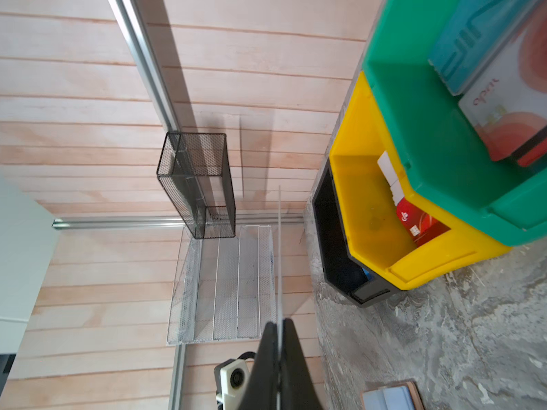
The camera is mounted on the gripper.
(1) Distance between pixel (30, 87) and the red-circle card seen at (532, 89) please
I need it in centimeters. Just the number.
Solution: 73.5
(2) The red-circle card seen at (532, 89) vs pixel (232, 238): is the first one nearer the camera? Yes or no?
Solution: Yes.
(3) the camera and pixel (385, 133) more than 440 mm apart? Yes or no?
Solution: No.
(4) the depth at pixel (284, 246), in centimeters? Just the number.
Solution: 91.2
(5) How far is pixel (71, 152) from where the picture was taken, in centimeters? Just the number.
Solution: 60.8
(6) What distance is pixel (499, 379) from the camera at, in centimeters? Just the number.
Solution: 17.7
